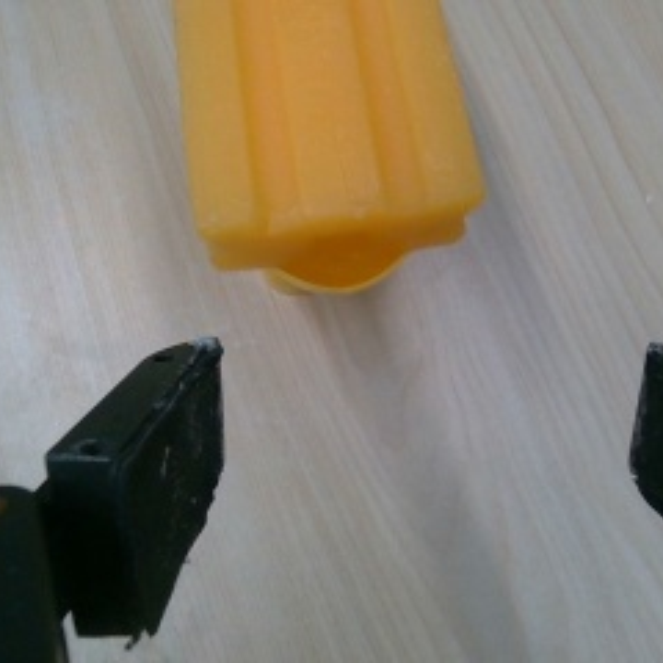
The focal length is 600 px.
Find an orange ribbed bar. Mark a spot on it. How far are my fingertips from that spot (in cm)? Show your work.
Where the fingertips would meet: pixel (416, 366), depth ~ 11.2 cm
Orange ribbed bar: pixel (335, 164), depth ~ 14.6 cm
Forward = object depth - fingertip depth = 14.6 - 11.2 = 3.4 cm
Right of the fingertips ~ -1.7 cm
Down from the fingertips ~ -4.7 cm
Total distance = sqrt(forward**2 + right**2 + down**2) = sqrt(3.4**2 + (-1.7)**2 + (-4.7)**2) = 6.0 cm
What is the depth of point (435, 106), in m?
0.15
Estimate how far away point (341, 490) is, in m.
0.21
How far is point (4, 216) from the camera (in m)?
0.23
